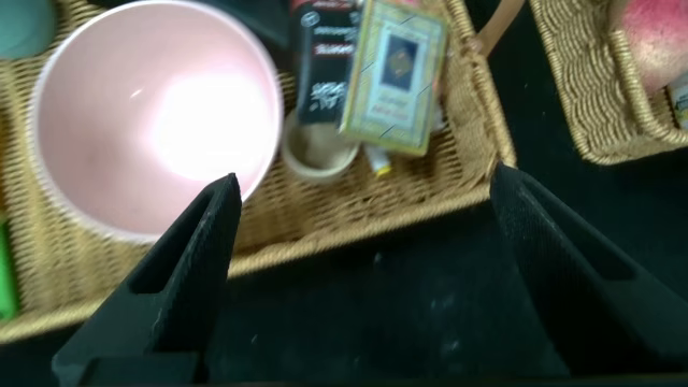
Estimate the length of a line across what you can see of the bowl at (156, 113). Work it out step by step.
Real span: about 14.9 cm
Edge pixels: (42, 166), (271, 61)
Span in pixels = sqrt((271 - 42)^2 + (166 - 61)^2) = 252 px
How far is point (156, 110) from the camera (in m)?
0.270
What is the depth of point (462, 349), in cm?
27.0
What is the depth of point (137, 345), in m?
0.065
